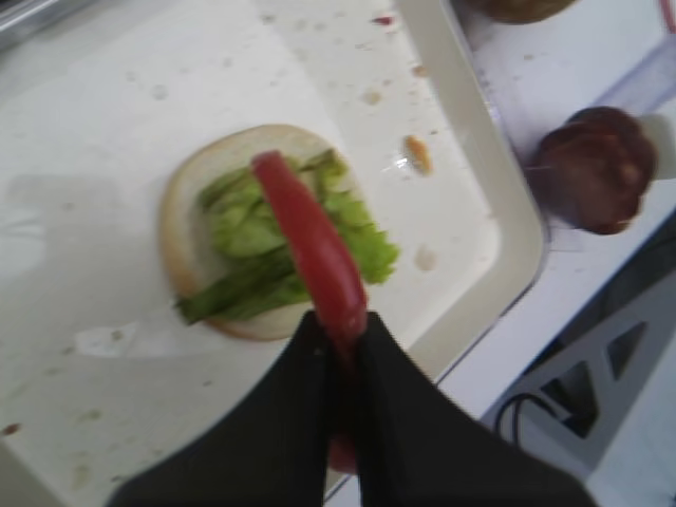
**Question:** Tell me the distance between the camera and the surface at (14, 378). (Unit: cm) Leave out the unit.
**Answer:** 19.3

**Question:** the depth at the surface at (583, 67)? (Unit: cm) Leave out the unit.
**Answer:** 31.3

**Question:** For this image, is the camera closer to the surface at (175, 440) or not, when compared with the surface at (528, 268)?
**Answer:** Yep.

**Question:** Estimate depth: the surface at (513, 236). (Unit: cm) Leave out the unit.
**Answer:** 28.7

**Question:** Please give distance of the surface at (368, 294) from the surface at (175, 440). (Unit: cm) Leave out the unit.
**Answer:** 10.8

